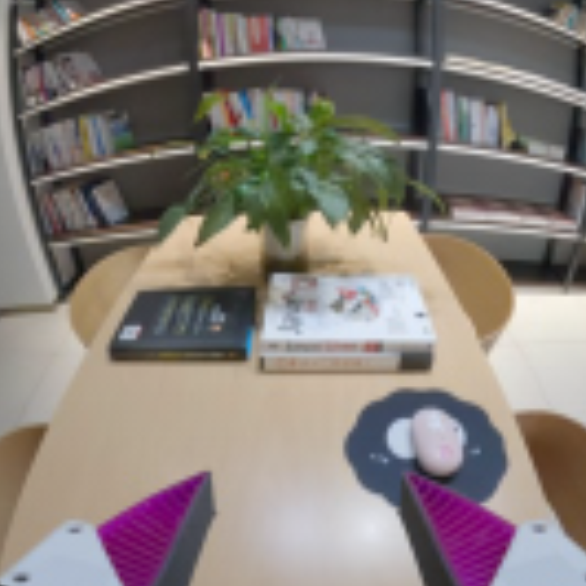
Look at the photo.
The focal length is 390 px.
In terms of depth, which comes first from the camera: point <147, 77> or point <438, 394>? Between point <147, 77> and point <438, 394>, the one more in the foreground is point <438, 394>.
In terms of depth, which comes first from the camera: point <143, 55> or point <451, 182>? Between point <143, 55> and point <451, 182>, the one more in the foreground is point <143, 55>.
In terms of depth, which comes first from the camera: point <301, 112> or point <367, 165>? Between point <301, 112> and point <367, 165>, the one more in the foreground is point <367, 165>.
